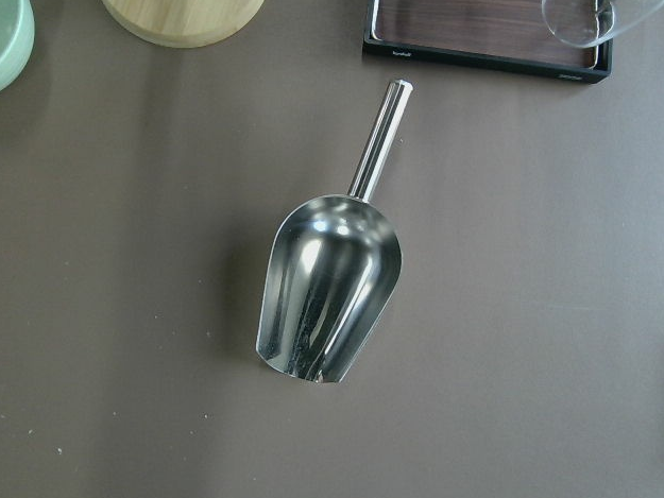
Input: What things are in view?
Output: A metal scoop, a dark tray, a clear glass object, a round wooden object and part of a pale green object are on a brownish-grey surface.
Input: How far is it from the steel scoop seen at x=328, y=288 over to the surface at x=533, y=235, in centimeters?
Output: 18.0
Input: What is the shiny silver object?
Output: It is a metal scoop.
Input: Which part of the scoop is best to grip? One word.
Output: Handle
